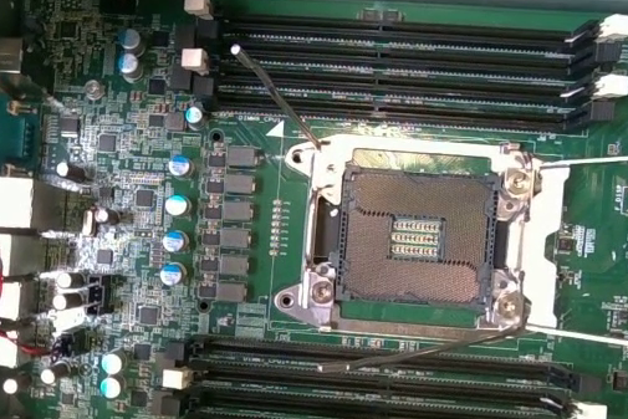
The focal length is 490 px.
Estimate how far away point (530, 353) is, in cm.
18.8
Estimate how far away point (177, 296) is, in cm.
19.4
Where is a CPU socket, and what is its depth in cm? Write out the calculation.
Position in the image: (452, 236)
Edges: (305, 230), (543, 245)
Span in pixels = √((543 − 305)² + (245 − 230)²) = 238 px
Physical span ≈ 8.6 cm
Distance = focal length × physical span ÷ span in pixels = 490 × 8.6 ÷ 238 = 17.7 cm
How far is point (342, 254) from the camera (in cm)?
18.8
